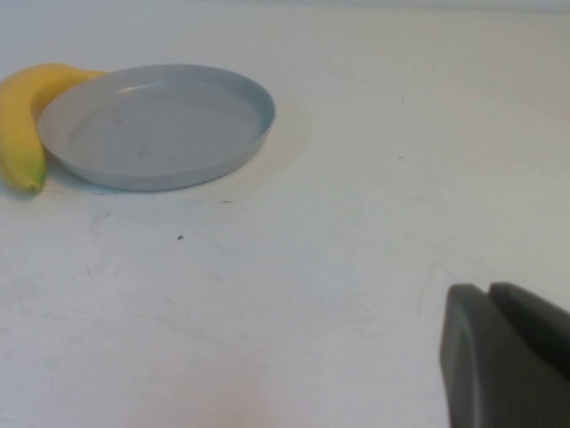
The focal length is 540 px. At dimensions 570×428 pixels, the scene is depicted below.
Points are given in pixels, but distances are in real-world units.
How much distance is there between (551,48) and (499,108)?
191 millimetres

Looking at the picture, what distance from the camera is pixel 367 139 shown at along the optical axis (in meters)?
0.451

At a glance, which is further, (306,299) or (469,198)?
(469,198)

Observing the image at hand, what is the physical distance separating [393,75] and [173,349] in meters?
0.391

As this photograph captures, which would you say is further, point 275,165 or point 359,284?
point 275,165

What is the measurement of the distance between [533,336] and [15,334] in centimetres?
26.7

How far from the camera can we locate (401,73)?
1.838 feet

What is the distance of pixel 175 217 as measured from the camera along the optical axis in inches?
14.34

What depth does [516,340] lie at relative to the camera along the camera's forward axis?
90 millimetres

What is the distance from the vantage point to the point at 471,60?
593mm

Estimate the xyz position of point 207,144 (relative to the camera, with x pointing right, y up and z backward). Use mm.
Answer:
(-61, 65, -430)

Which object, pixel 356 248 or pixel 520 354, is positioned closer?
pixel 520 354

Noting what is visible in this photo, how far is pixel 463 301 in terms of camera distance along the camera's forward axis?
4.25 inches

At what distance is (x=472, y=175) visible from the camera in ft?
1.352

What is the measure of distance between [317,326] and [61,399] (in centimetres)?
13.0

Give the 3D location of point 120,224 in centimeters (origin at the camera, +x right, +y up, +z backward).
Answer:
(-10.7, 0.1, -35.7)

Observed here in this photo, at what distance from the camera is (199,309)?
29.9 centimetres
